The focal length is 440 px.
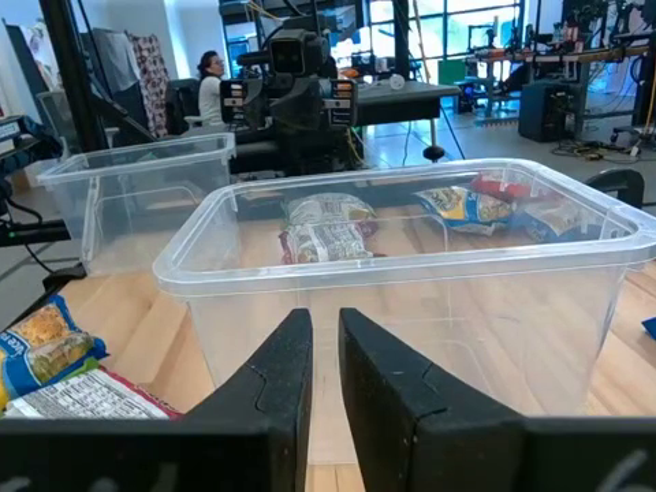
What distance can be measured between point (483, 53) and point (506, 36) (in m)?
0.35

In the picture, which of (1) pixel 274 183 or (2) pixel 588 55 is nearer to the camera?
(1) pixel 274 183

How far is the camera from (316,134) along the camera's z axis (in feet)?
1.91

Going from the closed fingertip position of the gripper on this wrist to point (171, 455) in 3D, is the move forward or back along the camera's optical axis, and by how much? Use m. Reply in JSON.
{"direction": "back", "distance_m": 0.076}

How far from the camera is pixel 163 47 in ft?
16.63

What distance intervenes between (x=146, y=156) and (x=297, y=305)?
1.845 feet

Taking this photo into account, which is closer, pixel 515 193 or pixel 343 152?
pixel 515 193

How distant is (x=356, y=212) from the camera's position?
1.233ft

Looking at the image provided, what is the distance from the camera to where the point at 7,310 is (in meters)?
2.13

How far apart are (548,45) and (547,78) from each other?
1.090 ft

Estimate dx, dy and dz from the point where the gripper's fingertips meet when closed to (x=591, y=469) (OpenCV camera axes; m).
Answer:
(0.021, -0.001, -0.071)

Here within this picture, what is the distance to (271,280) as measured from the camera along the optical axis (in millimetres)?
213

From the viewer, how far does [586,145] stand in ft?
14.37

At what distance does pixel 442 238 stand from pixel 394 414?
1.038 feet

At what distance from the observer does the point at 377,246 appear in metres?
0.37

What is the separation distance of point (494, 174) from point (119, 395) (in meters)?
0.33

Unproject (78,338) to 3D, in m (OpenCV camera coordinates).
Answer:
(-0.219, 0.081, 0.368)

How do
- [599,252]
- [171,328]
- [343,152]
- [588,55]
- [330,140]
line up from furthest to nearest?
[588,55] > [343,152] > [330,140] > [171,328] > [599,252]

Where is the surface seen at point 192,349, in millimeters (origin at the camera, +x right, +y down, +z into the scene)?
(-130, 99, 413)

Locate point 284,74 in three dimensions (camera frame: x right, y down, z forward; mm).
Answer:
(-55, -217, 559)

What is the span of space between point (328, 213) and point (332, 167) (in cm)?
36.1

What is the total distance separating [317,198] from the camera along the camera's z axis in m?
0.38

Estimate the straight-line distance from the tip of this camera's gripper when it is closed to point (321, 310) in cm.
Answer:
11.8

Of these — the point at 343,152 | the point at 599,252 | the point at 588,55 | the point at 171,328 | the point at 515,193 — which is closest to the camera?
the point at 599,252

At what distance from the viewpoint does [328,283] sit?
212 millimetres

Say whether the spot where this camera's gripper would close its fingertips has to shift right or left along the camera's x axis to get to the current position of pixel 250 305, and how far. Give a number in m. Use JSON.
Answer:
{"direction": "left", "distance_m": 0.040}
